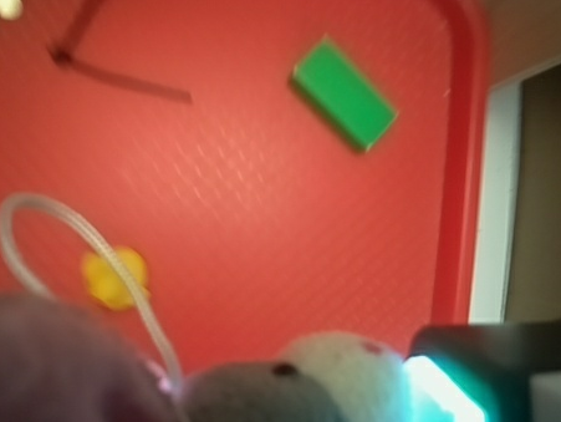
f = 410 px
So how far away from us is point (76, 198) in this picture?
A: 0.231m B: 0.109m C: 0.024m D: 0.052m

A

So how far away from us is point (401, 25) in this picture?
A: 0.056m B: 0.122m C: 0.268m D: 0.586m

C

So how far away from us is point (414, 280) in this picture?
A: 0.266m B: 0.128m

A

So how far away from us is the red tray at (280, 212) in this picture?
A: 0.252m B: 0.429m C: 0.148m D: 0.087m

A

